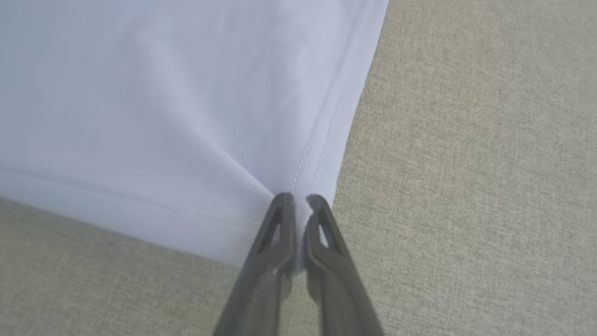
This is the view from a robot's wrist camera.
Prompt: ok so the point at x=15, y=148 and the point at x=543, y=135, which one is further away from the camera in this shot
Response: the point at x=543, y=135

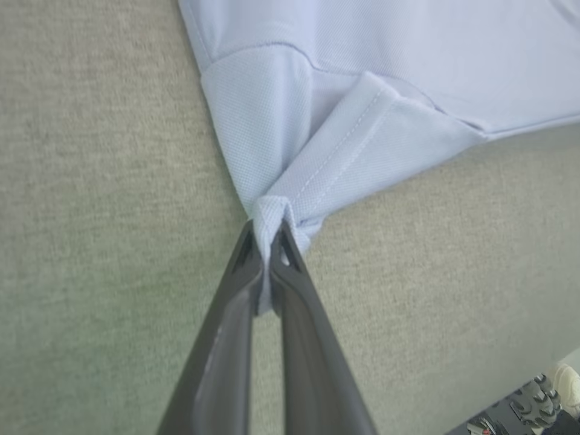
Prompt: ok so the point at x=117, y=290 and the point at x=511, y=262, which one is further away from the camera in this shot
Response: the point at x=511, y=262

